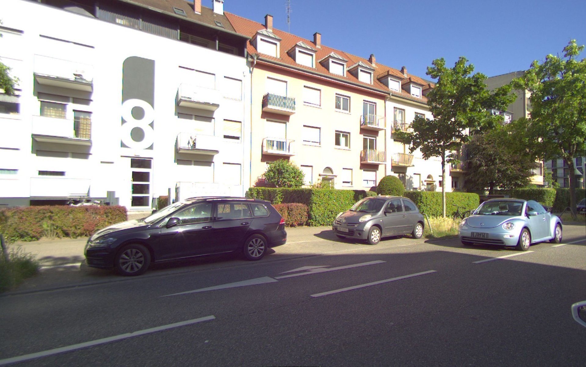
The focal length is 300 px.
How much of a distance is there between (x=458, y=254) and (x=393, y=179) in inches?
701

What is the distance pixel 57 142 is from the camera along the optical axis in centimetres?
1508

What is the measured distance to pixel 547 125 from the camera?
801 inches

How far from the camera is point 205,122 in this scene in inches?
759

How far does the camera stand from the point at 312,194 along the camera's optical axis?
554 inches

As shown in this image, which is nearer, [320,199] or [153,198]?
[320,199]

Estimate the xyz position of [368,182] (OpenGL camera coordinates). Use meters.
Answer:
(6.60, 0.25, -27.02)

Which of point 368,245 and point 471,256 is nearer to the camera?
point 471,256

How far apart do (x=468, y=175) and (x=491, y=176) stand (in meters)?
2.12

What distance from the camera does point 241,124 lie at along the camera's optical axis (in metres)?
20.4

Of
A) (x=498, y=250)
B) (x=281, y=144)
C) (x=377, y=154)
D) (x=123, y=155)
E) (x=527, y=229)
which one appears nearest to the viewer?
(x=498, y=250)

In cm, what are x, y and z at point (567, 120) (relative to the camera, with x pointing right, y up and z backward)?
(1864, 429, -2060)

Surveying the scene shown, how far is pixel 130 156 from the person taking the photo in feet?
55.7

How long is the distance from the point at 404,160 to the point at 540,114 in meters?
10.3

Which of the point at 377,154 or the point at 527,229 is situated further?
the point at 377,154

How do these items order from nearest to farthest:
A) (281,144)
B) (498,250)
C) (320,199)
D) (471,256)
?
1. (471,256)
2. (498,250)
3. (320,199)
4. (281,144)

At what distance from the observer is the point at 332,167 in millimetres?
24483

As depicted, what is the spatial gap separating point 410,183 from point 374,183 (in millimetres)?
4881

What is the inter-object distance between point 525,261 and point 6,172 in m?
20.5

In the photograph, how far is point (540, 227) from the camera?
9266 mm

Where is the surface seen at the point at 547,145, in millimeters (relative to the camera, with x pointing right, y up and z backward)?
(17592, 2716, -20961)

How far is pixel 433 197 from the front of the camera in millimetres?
18711

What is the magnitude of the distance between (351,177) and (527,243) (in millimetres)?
17245
